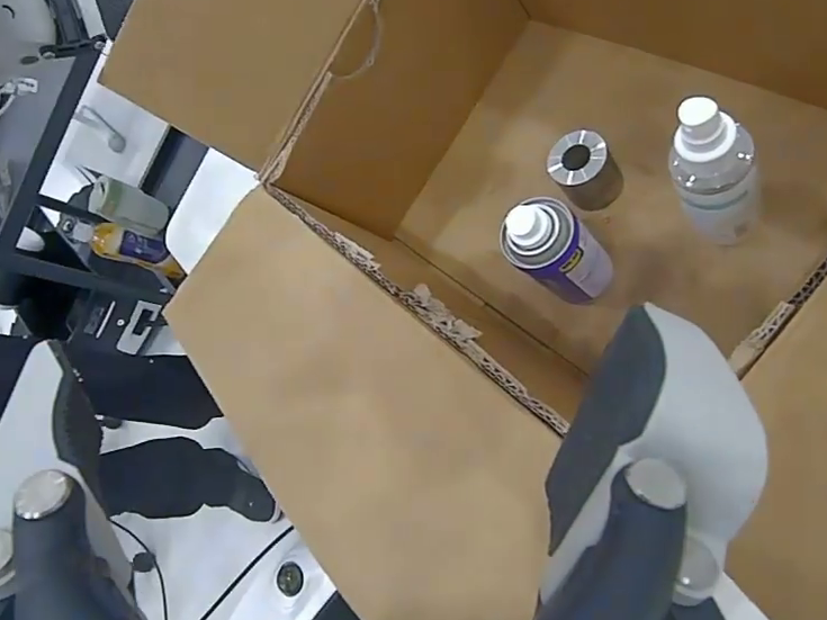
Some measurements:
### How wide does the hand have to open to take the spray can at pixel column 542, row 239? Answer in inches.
1.6 inches.

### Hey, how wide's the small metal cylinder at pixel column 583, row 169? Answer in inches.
1.5 inches.

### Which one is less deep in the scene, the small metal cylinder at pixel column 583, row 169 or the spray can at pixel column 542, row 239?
The spray can.

